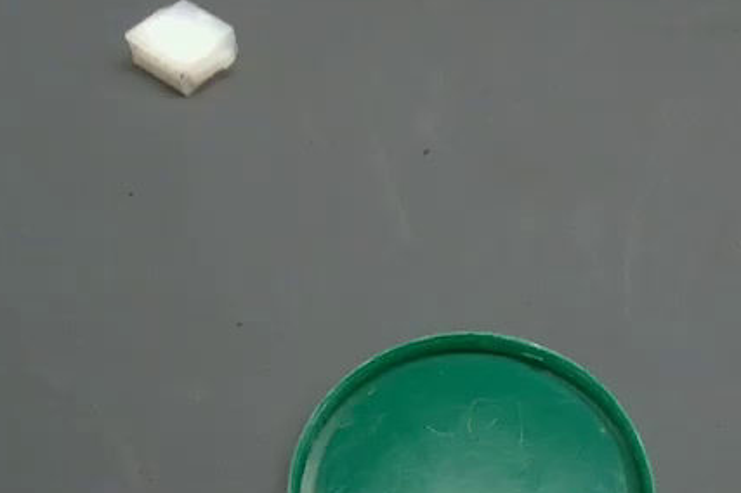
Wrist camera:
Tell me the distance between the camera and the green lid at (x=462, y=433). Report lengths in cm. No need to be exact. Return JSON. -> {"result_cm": 27}
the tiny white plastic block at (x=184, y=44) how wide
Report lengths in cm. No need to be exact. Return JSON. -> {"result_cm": 3}
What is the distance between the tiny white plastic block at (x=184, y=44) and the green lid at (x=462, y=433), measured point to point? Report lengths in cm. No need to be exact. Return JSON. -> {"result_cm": 16}
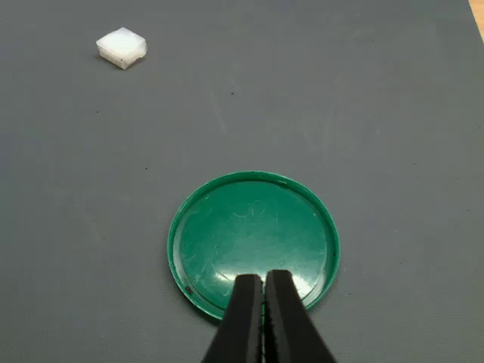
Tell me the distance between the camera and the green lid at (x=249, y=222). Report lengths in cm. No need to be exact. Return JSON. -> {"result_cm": 25}
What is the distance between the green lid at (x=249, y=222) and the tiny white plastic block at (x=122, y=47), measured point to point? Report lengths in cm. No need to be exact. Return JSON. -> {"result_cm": 16}
